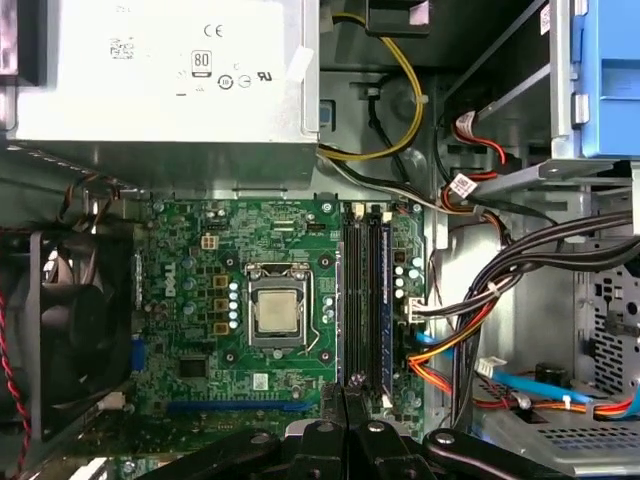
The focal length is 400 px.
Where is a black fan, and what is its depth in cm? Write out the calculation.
Location: (65, 285)
Edge pixels: (66, 232), (66, 425)
Size in the image = 425 - 232 = 193 px
Physical size ≈ 9.2 cm
Distance from the camera = focal length * physical size / size in the image = 400 * 9.2 / 193 = 19.1 cm
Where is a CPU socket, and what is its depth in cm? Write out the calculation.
Location: (281, 287)
Edge pixels: (279, 263), (279, 348)
Size in the image = 348 - 263 = 85 px
Physical size ≈ 6.6 cm
Distance from the camera = focal length * physical size / size in the image = 400 * 6.6 / 85 = 31.1 cm
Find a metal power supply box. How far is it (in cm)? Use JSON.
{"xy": [187, 94], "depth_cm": 17.2}
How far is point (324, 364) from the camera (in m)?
0.316
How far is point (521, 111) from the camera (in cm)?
24.4
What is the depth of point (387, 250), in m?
0.303
